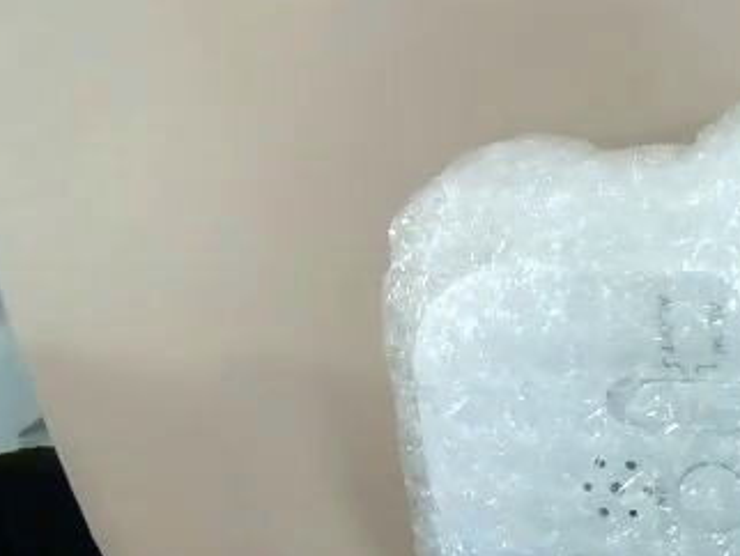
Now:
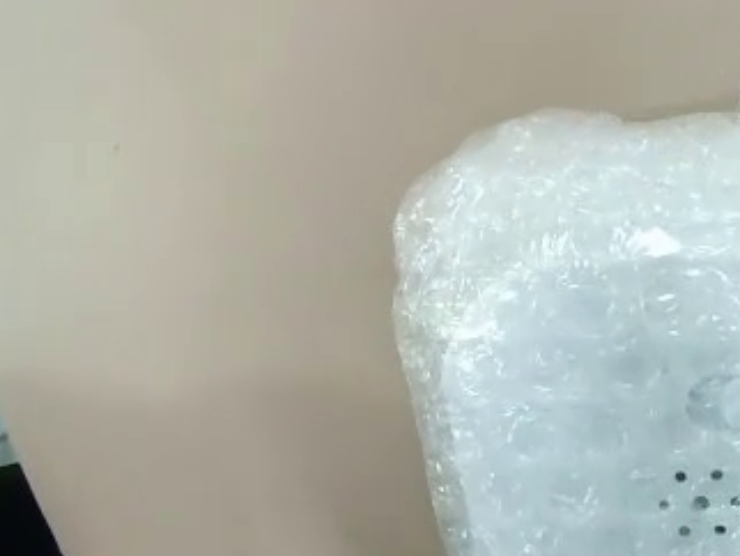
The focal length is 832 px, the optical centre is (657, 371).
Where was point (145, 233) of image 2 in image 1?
[183, 225]
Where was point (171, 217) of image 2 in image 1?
[207, 211]
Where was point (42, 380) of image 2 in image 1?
[76, 356]
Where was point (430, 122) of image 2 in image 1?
[448, 138]
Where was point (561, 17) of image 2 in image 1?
[570, 48]
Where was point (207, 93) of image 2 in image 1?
[246, 100]
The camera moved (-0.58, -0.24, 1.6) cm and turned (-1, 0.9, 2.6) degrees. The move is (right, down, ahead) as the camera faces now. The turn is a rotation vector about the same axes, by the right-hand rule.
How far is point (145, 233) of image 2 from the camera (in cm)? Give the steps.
Match in image 1: (183, 225)
Lens distortion: too large to triangulate
Depth ~ 16.4 cm
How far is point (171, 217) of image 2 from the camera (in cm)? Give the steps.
Match in image 1: (207, 211)
Lens distortion: too large to triangulate
Depth ~ 16.2 cm
